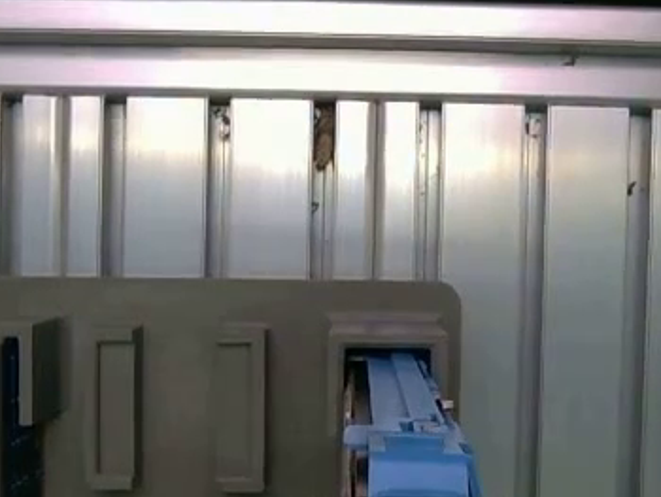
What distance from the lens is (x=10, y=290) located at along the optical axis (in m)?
0.282

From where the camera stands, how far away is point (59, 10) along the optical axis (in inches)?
11.31

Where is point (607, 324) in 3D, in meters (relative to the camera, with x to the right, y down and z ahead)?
(0.106, 0.029, 0.282)

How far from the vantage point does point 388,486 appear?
12.5 cm

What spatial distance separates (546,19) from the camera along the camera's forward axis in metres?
0.278

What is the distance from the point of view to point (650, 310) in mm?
280

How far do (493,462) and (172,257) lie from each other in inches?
5.70

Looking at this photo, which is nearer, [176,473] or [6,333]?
[6,333]

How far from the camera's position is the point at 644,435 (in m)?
0.282

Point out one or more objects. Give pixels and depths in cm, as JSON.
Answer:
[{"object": "disk", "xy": [405, 399], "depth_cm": 18.0}, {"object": "grey holder", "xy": [176, 356], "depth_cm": 27.8}]

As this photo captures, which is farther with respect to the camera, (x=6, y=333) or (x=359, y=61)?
(x=359, y=61)

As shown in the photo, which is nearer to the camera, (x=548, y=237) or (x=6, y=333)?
(x=6, y=333)

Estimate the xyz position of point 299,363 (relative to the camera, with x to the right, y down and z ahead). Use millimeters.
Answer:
(-11, 42, 276)

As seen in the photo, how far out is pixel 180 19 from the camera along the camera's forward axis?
0.935 ft

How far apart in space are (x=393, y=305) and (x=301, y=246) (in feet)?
0.136

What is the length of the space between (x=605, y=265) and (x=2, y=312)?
22.7cm

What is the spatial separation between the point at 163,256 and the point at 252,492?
0.094m

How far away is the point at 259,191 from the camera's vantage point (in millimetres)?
286
